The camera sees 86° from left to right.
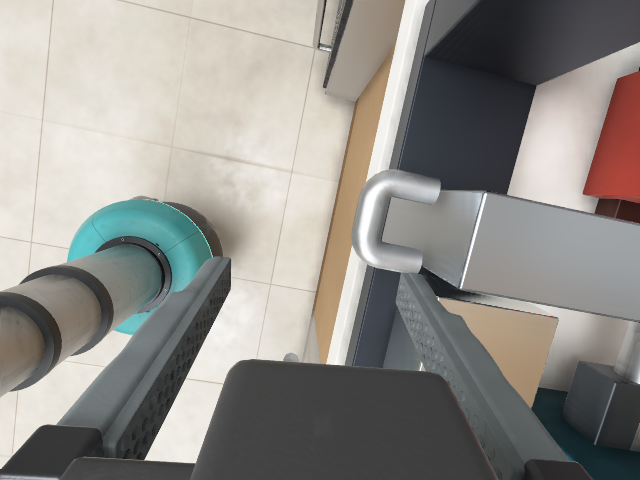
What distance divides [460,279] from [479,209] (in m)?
0.035

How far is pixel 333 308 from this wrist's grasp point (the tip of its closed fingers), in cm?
70.4

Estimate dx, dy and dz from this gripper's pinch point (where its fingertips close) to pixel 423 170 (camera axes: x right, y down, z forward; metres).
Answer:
(0.098, -0.084, 0.150)

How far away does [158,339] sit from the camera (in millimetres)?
99

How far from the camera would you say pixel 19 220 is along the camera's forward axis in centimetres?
118.3

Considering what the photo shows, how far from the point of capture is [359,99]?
1.107m

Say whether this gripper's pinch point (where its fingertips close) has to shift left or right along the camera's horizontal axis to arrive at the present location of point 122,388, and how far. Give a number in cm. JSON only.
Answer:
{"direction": "left", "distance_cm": 4.4}

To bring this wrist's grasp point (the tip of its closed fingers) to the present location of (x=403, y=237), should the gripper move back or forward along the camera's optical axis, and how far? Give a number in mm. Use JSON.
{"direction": "forward", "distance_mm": 96}

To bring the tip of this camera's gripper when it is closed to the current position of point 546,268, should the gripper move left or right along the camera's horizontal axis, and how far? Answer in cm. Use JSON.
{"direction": "right", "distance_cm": 11.5}

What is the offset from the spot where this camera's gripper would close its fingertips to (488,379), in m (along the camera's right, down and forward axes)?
(0.050, 0.019, -0.071)

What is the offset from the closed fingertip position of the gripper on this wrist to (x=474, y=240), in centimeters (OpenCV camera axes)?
(7.7, -2.0, -0.1)

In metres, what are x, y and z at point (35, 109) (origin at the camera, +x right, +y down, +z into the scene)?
(-0.937, -0.430, 1.135)

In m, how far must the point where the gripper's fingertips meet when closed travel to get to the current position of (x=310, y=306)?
1.158

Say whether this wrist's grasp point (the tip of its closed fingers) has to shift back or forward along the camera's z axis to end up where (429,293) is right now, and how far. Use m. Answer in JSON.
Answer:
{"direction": "back", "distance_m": 0.021}

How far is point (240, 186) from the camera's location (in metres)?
1.218

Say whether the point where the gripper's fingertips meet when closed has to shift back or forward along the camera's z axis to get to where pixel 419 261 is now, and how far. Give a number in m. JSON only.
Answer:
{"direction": "forward", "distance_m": 0.032}

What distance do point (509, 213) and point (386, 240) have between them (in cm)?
14.5

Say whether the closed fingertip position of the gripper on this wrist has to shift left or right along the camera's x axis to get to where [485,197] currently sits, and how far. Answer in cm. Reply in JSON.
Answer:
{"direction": "right", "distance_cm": 8.1}

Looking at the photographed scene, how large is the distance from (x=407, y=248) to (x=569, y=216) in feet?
0.263

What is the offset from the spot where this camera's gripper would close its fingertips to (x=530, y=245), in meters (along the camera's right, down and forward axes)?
(0.105, -0.017, 0.001)
